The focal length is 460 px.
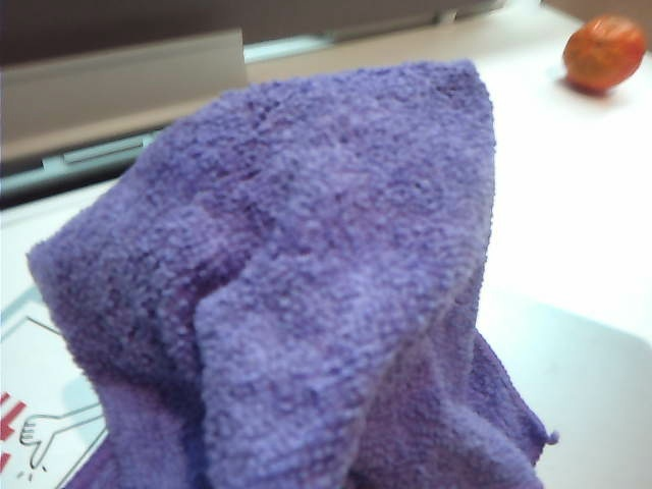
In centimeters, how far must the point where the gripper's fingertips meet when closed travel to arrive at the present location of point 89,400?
16.0

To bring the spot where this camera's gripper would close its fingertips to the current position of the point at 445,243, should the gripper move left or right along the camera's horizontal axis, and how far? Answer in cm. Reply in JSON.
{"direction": "right", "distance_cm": 2.9}

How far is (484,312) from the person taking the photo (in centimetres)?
26.8

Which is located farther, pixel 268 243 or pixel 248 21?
pixel 248 21

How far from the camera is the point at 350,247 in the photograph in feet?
0.272

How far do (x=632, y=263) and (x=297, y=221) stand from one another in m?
0.336

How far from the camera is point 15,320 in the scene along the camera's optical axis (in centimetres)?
23.8

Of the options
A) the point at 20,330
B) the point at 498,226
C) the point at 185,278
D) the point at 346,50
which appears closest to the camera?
the point at 185,278

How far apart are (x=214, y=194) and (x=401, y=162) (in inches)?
1.37

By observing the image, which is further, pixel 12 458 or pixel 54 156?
pixel 54 156

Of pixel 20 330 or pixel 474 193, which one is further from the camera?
pixel 20 330

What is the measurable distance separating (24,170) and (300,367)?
0.372 m

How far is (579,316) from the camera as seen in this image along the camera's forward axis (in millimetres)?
271

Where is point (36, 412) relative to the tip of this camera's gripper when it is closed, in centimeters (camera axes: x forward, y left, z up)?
(11.2, 12.4, -3.6)

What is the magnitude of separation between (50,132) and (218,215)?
0.389 m

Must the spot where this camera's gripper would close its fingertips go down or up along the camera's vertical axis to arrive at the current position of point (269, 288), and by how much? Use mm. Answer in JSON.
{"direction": "up", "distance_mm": 30}

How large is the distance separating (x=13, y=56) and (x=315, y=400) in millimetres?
430

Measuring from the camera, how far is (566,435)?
0.722 feet

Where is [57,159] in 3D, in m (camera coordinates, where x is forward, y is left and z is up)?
(0.370, 0.221, 0.069)

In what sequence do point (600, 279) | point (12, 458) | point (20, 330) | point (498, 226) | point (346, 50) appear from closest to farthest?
point (12, 458)
point (20, 330)
point (600, 279)
point (498, 226)
point (346, 50)

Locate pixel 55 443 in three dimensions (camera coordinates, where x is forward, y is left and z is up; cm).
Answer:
(19.8, 11.9, -8.5)

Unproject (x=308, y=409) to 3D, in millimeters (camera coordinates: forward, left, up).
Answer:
(73, 4, -26)

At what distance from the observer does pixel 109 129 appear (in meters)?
0.407

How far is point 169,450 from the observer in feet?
0.266

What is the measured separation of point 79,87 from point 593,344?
42.0 centimetres

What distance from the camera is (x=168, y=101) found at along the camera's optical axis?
43.2 cm

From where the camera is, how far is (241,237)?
8.2 centimetres
